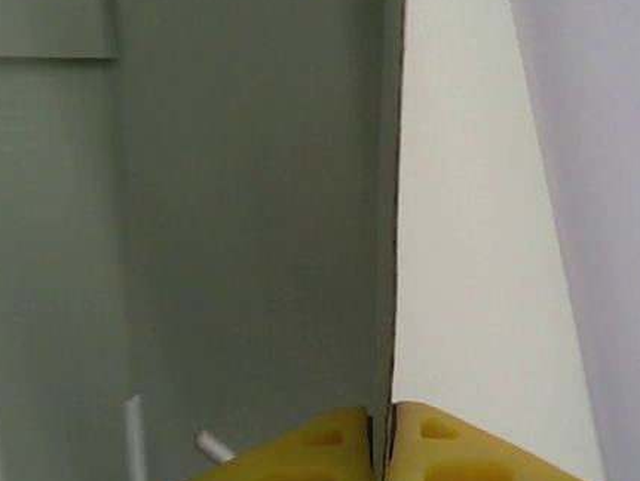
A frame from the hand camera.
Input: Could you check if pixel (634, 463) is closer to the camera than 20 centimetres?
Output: no
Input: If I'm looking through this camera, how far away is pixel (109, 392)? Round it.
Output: 16 centimetres
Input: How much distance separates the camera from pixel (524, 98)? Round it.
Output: 44 centimetres
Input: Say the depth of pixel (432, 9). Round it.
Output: 36 centimetres
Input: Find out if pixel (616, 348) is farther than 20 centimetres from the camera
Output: yes
